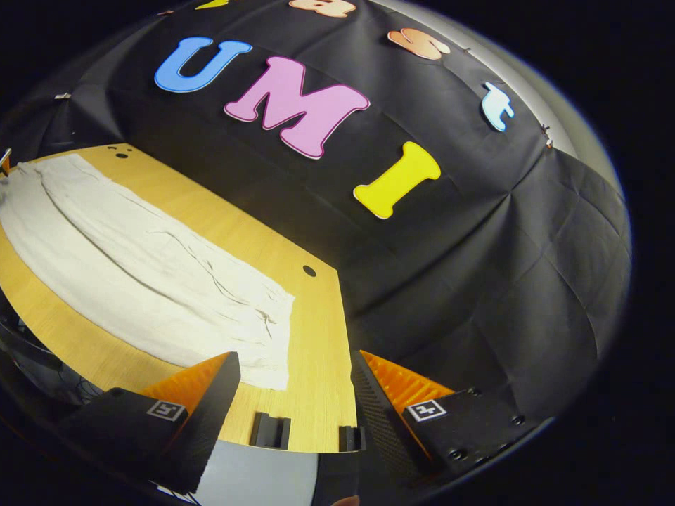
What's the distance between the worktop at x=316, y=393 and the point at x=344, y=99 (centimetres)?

83.6 cm

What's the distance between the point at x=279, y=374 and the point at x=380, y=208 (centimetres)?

63.8 cm

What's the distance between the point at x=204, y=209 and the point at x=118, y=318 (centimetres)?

53.2 cm

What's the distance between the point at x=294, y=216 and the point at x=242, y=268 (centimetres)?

35.8 cm

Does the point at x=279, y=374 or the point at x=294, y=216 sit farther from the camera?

the point at x=294, y=216

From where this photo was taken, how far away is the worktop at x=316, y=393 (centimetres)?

34.1 cm

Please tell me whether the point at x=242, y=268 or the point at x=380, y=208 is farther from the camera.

the point at x=380, y=208

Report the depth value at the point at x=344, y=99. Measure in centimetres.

52.8 cm

